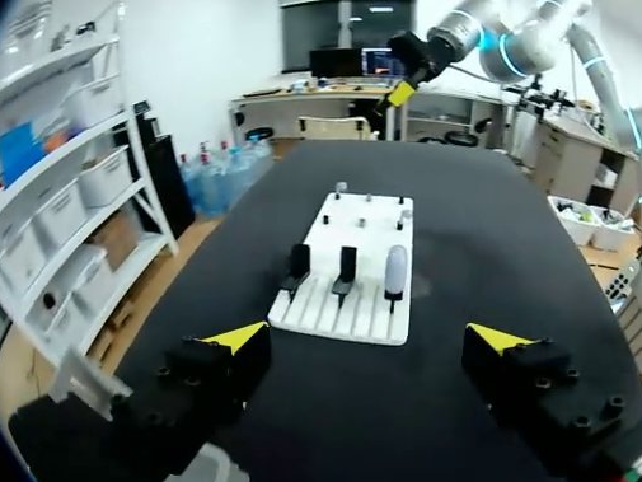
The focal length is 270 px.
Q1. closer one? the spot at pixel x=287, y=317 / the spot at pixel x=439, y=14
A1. That's the spot at pixel x=287, y=317.

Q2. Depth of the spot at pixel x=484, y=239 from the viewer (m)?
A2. Its depth is about 0.37 meters.

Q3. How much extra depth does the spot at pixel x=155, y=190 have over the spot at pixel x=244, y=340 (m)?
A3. Approximately 1.44 meters.

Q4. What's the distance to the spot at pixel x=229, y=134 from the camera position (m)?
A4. 2.62 meters, roughly.

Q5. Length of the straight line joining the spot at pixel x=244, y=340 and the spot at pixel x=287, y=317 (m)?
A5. Estimated: 0.21 meters.

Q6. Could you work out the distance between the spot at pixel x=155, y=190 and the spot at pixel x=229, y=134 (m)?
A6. Estimated: 1.36 meters.

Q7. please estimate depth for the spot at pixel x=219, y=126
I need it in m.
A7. 2.44 meters or so.

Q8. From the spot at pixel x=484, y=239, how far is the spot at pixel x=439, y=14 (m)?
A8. roughly 2.96 meters

